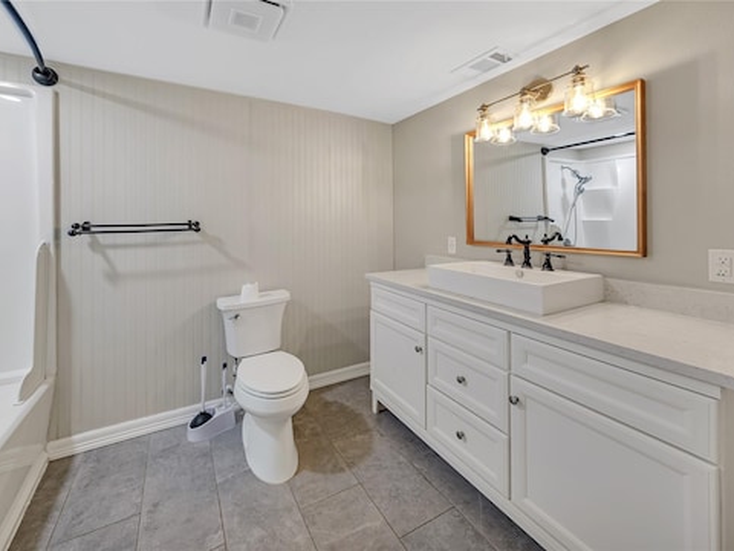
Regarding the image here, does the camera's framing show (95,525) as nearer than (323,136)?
Yes

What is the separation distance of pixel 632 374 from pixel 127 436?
2.43 metres

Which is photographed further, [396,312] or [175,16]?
[396,312]

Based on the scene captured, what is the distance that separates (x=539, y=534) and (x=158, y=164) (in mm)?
2520

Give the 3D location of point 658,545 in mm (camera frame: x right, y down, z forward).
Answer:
(809, 756, 1096)

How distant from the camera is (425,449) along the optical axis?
206cm

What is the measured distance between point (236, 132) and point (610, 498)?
2499 millimetres

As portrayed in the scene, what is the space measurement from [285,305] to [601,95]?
6.33ft

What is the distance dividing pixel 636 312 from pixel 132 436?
8.52 ft

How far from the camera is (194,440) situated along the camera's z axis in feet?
6.69

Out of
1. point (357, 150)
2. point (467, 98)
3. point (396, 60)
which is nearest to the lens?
point (396, 60)

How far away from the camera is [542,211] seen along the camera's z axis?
1967 millimetres

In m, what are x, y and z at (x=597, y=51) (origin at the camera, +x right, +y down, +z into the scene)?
(1.00, -0.98, 1.69)

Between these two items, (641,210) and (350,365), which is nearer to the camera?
(641,210)

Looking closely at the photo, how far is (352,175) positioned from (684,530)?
2484mm

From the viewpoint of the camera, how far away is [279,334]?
227 centimetres

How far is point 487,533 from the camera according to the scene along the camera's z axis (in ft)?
5.03

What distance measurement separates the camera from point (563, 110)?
70.9 inches

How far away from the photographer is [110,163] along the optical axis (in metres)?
1.93

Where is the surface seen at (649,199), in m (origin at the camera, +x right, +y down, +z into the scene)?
(1.12, -0.30, 1.57)

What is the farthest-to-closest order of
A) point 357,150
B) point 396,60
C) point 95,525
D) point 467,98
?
point 357,150
point 467,98
point 396,60
point 95,525

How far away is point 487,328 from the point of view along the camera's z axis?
1.55 metres

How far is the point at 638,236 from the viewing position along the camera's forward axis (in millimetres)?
1593
